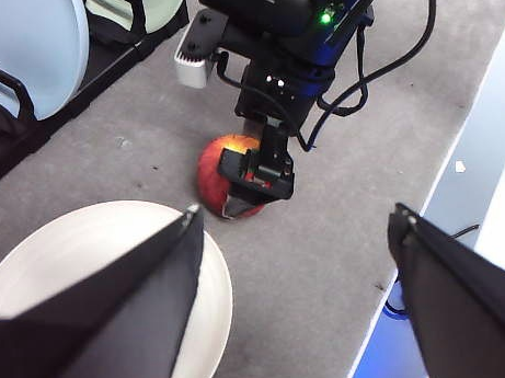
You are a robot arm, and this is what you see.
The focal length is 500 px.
> How far is the plate at column 84, row 250 displaced vertically from the end effector's aim, in the end effector frame?
[A] down by 7.3 inches
[B] up by 7.3 inches
A
> In image terms, is the apple at column 210, row 172 left of the end effector?
[A] No
[B] Yes
B
> How far must the jaws travel forward to reach the level of the plate at column 84, row 250?
[A] 32.7 inches
[B] 59.2 inches
[C] 18.0 inches
[D] 10.0 inches
D
> Checking alignment with the plate at column 84, row 250: does the arm go left or right?
[A] right
[B] left
B
> How far in front of the tool tip does the apple at column 210, row 172 sit along the gripper's axis, ignoring sideways offset?
[A] 20.9 inches
[B] 11.0 inches
B
